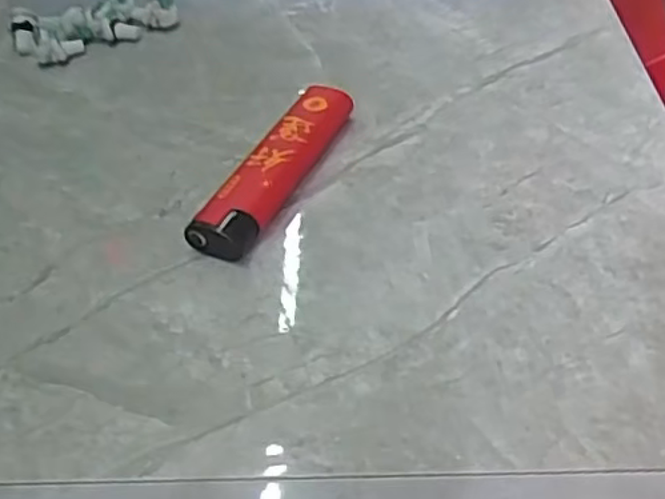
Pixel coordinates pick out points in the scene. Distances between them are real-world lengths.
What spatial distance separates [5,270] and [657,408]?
18.0 cm

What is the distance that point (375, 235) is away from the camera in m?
0.223

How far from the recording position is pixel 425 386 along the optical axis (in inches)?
7.27

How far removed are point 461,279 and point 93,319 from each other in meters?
0.101

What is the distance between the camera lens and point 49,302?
21.1 cm

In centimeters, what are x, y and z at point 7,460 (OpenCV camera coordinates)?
(-7.6, 5.0, 17.7)

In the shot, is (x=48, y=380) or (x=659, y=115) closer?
(x=48, y=380)

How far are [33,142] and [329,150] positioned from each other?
106mm

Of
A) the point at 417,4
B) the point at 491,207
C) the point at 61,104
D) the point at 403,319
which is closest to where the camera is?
the point at 403,319

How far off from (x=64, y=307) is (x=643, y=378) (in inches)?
5.99

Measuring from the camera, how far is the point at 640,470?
16.7cm

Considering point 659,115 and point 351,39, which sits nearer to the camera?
point 659,115

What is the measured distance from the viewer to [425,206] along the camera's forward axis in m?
0.231

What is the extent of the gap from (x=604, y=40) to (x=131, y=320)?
0.205 m

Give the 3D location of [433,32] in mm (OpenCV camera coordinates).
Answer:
(40, -86, 304)

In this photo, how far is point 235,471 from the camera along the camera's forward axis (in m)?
0.172

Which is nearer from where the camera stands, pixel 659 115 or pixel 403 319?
pixel 403 319

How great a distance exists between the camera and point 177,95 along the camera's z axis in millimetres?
283

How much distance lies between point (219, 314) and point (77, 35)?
0.543 ft

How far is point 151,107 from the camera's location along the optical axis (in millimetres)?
277

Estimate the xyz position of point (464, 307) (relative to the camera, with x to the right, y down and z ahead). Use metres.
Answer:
(0.035, 0.015, 0.202)

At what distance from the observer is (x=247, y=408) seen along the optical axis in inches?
7.21

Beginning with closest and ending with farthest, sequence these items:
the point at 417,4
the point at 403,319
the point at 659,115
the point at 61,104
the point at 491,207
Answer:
the point at 403,319 < the point at 491,207 < the point at 659,115 < the point at 61,104 < the point at 417,4
